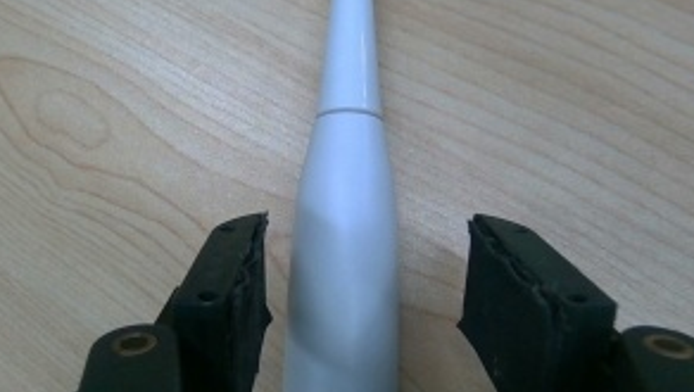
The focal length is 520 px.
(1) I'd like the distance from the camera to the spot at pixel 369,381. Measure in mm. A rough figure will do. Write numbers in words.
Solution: One hundred one millimetres
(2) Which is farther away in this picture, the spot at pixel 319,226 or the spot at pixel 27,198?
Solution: The spot at pixel 27,198
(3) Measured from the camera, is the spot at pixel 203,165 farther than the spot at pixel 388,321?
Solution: Yep
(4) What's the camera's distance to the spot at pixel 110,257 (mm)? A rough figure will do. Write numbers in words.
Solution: One hundred thirty millimetres
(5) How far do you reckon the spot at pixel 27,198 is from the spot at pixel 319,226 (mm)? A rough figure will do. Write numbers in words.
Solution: Eighty-five millimetres
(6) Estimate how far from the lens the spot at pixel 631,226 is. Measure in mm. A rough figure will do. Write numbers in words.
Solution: One hundred twenty-six millimetres
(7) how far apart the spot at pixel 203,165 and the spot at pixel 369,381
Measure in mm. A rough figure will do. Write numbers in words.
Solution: Seventy millimetres
